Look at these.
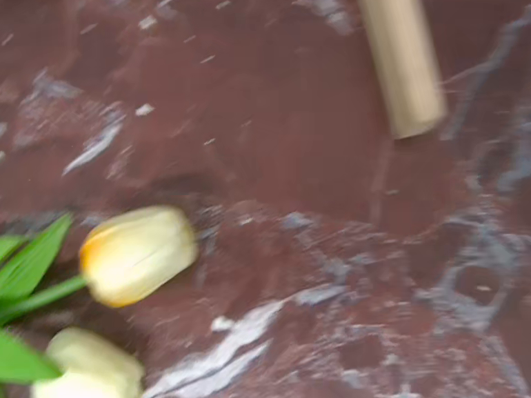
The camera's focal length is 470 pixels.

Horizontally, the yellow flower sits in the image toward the left.
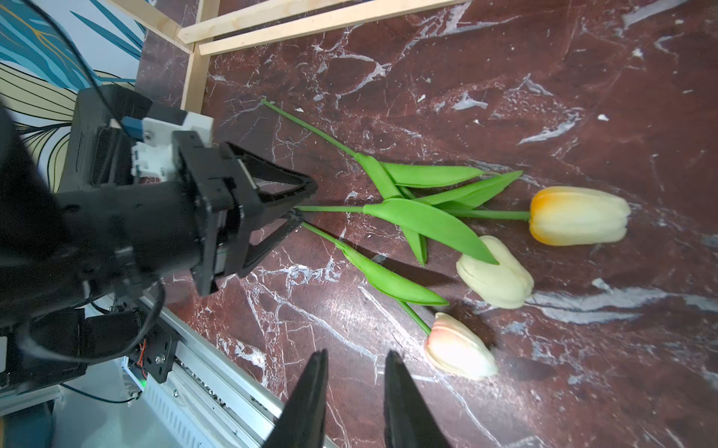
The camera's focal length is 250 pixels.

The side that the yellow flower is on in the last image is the right.
